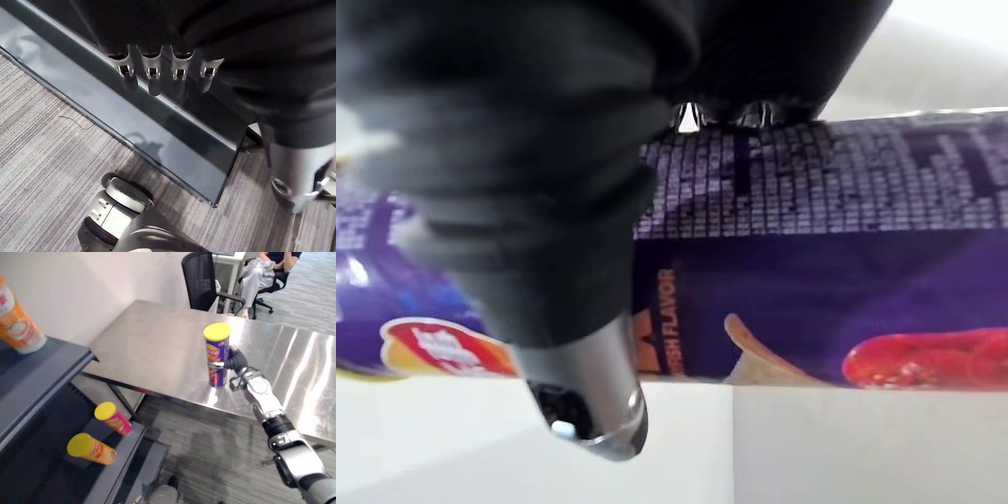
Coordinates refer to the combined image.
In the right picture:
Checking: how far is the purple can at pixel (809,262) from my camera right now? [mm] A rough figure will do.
68 millimetres.
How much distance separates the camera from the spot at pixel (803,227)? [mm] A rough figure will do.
68 millimetres.
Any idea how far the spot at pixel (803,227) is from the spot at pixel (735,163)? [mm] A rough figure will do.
22 millimetres.
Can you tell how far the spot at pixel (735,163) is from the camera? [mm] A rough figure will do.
77 millimetres.
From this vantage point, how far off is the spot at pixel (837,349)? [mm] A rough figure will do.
74 millimetres.
